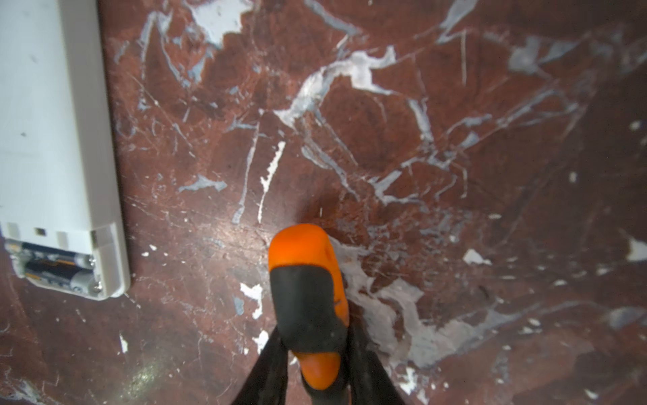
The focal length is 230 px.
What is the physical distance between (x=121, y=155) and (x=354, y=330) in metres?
0.117

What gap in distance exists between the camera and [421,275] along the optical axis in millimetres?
86

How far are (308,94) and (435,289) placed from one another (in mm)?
82

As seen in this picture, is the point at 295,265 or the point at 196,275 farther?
the point at 196,275

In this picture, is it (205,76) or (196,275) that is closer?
(205,76)

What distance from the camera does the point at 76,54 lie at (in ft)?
0.264

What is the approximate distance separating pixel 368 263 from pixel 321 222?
0.024 m

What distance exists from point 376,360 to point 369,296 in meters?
0.024

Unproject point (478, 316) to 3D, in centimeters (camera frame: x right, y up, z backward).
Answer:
(6.2, -4.0, -8.6)

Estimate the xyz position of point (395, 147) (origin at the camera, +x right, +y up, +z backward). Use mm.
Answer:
(28, 18, -78)

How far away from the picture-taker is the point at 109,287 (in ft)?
0.318

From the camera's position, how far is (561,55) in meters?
0.065

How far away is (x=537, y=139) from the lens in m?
0.070

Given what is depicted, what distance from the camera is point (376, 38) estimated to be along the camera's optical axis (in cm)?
7.2

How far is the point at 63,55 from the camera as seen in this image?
0.076 meters

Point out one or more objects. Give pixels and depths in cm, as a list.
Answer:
- screwdriver (307, 298): 6.9 cm

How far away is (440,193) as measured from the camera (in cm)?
7.9
